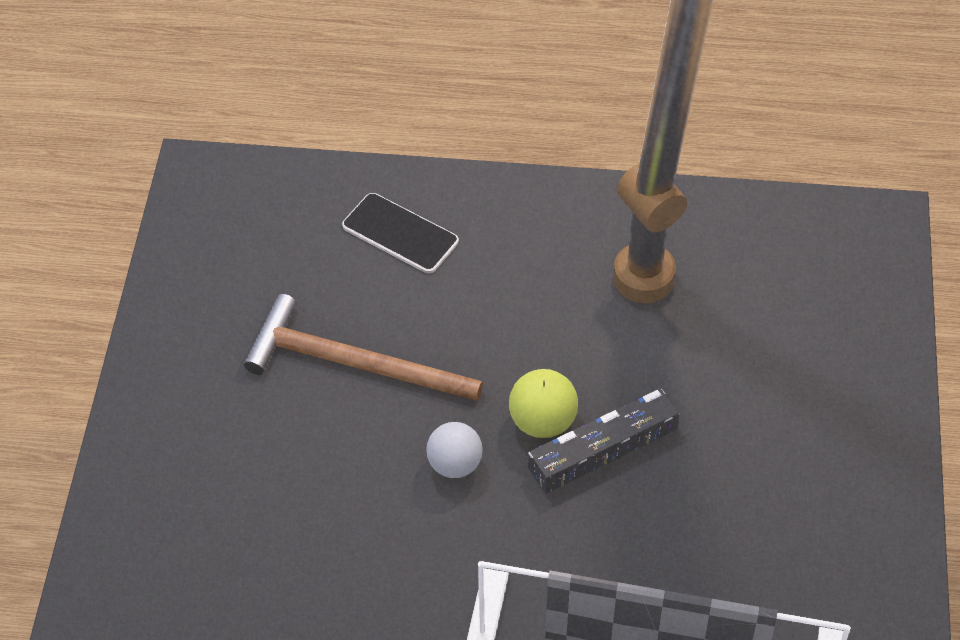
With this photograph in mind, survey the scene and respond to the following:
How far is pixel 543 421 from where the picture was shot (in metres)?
2.232

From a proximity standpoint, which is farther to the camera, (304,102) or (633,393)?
(304,102)

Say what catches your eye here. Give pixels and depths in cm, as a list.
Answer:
- ball (454, 450): 220.3 cm
- hammer (347, 355): 233.2 cm

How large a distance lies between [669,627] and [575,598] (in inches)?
4.16

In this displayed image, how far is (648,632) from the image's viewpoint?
6.632 ft

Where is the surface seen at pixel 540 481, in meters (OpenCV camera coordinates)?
(0.072, 0.192, 2.236)

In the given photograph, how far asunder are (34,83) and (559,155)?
1024 mm

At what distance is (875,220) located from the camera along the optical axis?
248.0 cm

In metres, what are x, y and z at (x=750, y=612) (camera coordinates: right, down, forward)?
(0.281, 0.304, 1.952)

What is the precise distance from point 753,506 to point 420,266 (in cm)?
53.7

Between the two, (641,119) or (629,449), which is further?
(641,119)

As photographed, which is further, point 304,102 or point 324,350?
point 304,102

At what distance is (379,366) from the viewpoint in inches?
91.49

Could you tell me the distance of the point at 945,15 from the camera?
12.125 ft

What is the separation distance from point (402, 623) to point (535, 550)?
0.179 meters

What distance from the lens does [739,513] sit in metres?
2.220

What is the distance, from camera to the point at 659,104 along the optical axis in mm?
2144

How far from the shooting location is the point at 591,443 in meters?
2.235
